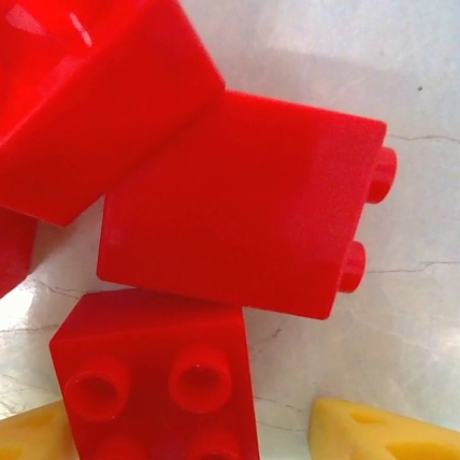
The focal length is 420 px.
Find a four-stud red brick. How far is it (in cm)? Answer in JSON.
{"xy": [159, 392], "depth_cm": 6.9}
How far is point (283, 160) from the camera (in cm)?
6.1
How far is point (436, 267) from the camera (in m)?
0.08
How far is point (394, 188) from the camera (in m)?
0.08
